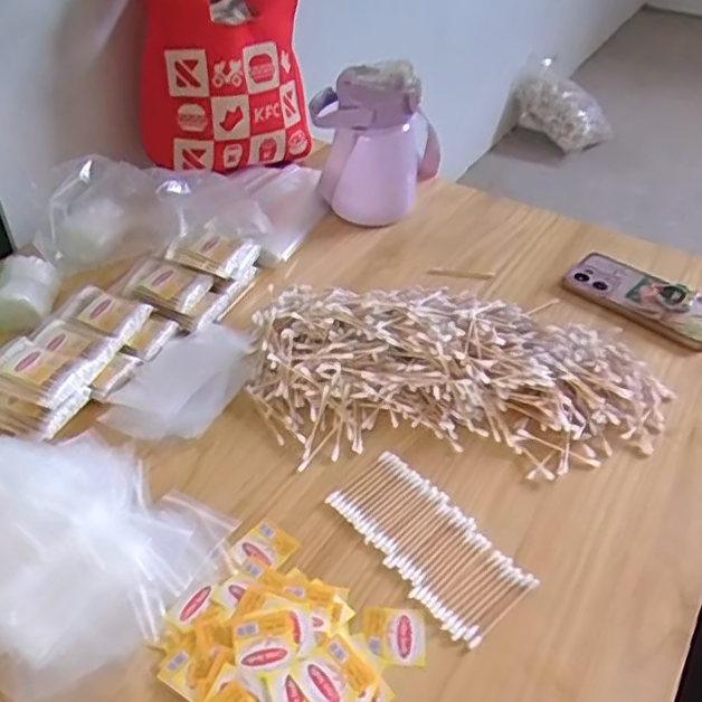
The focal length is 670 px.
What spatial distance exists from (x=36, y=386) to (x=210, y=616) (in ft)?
0.816

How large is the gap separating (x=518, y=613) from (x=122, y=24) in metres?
0.776

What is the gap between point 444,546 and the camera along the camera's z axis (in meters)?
0.505

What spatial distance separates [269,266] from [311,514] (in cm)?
34.2

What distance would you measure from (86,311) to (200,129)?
31.1 centimetres

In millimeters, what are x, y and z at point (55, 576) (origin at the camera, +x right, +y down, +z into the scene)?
(-204, 155, 465)

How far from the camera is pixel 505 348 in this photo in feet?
2.035

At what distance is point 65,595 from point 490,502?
0.321 meters

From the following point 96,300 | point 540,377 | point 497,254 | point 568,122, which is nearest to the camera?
point 540,377

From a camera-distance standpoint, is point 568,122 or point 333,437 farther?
point 568,122

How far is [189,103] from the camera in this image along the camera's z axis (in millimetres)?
839

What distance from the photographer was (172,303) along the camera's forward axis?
684mm

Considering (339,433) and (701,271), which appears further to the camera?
(701,271)

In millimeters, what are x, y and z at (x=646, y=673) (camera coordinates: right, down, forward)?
(194, 211, 442)

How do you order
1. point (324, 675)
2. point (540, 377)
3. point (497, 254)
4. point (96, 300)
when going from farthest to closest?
point (497, 254)
point (96, 300)
point (540, 377)
point (324, 675)

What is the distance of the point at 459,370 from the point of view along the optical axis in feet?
1.964

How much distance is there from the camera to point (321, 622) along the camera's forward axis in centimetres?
46.3

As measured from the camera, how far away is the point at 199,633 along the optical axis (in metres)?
0.458

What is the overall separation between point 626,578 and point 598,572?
19 millimetres

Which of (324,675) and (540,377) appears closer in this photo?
(324,675)

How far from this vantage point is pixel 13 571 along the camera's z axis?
18.27 inches

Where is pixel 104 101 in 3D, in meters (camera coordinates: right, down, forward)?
(-0.310, -0.315, 0.850)

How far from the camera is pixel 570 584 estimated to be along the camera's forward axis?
48.4cm
